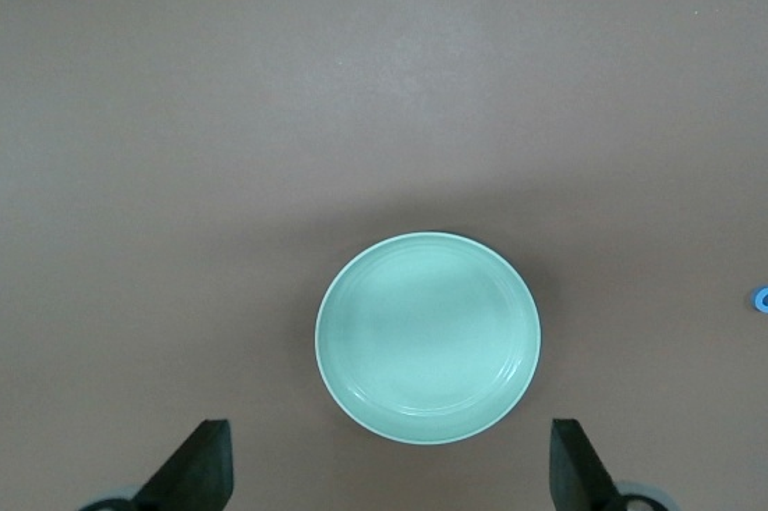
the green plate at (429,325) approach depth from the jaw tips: 32.8 centimeters
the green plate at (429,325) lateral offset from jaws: 1.3 centimeters right
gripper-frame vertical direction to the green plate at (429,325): down
